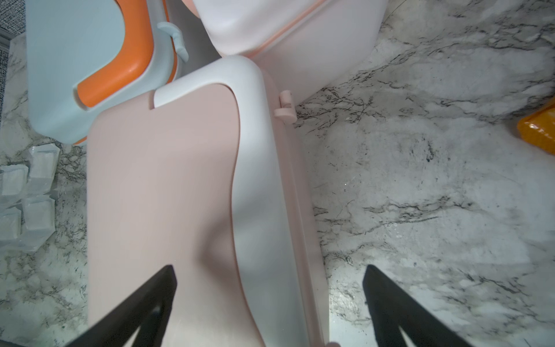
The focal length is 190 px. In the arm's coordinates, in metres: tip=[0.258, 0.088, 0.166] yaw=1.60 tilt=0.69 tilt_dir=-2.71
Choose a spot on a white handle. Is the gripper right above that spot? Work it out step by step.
White handle: at (258, 180)
Spot straight below the gripper: (272, 278)
Error right in the image ≈ -0.007 m
Error up in the image ≈ 0.045 m
Image right, in the arm's axes = (cos(yaw), sin(yaw)) = (cos(1.60), sin(1.60)) = (-0.029, 1.000)
Image up, in the arm's axes = (-sin(yaw), cos(yaw)) = (-1.000, -0.029)
Move = error right × image right + error up × image up = -0.007 × (-0.029, 1.000) + 0.045 × (-1.000, -0.029) = (-0.045, -0.008) m
Target = tip + move = (0.258, 0.088) + (-0.045, -0.008) = (0.213, 0.080) m
Distance to move = √((-0.045)² + (-0.008)²) = 0.046 m
Lined up (within 0.02 m)? 0.046 ≥ 0.02, so no
